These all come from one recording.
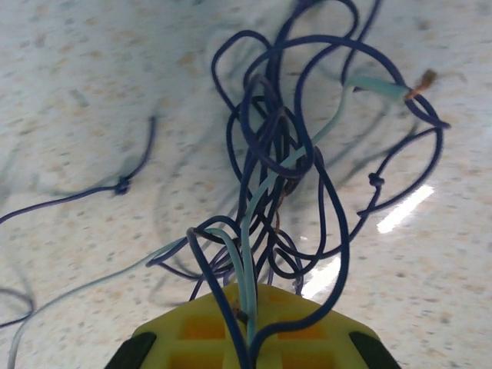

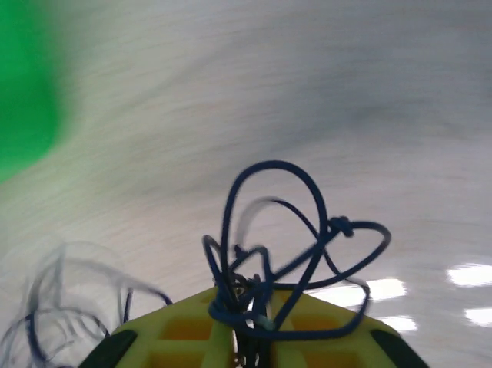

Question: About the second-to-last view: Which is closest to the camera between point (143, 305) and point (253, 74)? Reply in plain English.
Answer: Comparing point (143, 305) with point (253, 74), the nearer to the camera is point (253, 74).

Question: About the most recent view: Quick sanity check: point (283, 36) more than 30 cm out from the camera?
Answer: No.

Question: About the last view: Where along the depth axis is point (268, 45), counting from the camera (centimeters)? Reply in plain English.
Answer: The distance from the camera to point (268, 45) is 16.0 cm.

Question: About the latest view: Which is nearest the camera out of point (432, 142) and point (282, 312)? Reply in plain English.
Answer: Looking at point (432, 142) and point (282, 312), the camera sits closer to point (282, 312).

